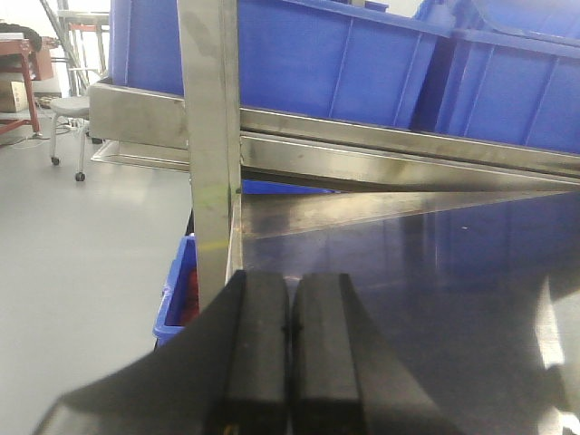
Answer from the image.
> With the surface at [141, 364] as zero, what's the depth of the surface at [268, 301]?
by 2.8 cm
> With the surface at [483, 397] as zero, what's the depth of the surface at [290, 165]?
by 29.8 cm
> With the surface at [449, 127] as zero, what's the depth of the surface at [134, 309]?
by 90.8 cm
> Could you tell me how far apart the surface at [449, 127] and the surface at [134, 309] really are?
Close to 128.2 cm.
